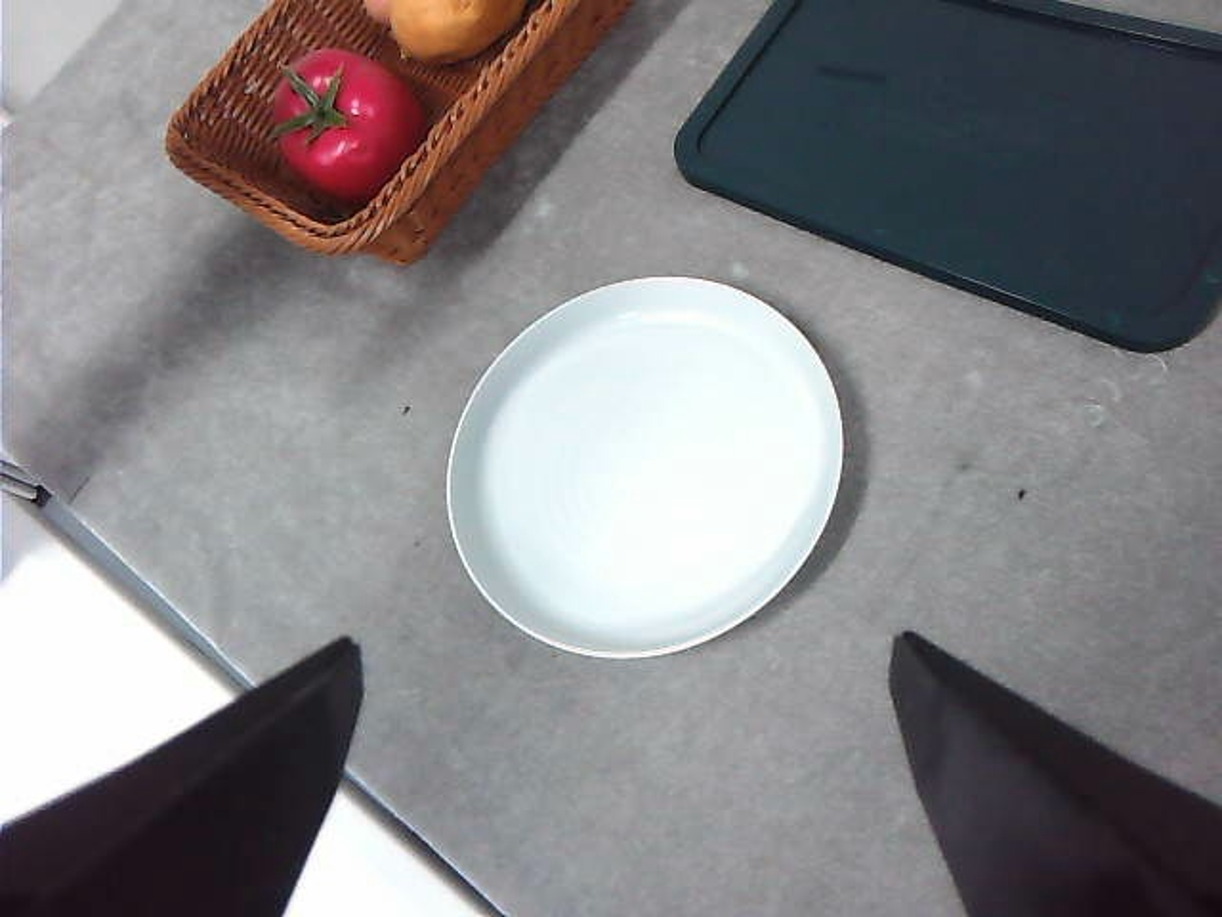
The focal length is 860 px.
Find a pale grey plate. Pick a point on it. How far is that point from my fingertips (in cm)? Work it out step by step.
Where the fingertips would meet: at (633, 662), depth ≈ 12.3 cm
Pale grey plate: at (646, 465), depth ≈ 40.4 cm
Ahead = object depth − fingertip depth = 40.4 − 12.3 = 28.1 cm
Right of the fingertips ≈ 0.8 cm
Down from the fingertips ≈ -2.5 cm
Straight-line distance = √(ahead² + right² + down²) = √(28.1² + 0.8² + (-2.5)²) = 28.2 cm
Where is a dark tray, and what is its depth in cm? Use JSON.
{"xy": [965, 161], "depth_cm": 41.5}
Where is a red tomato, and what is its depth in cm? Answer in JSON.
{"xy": [348, 117], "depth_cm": 45.4}
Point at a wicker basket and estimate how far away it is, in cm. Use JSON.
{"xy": [411, 201], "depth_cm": 44.1}
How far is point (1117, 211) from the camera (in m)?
0.383
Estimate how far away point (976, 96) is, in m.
0.428
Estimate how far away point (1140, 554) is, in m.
0.332
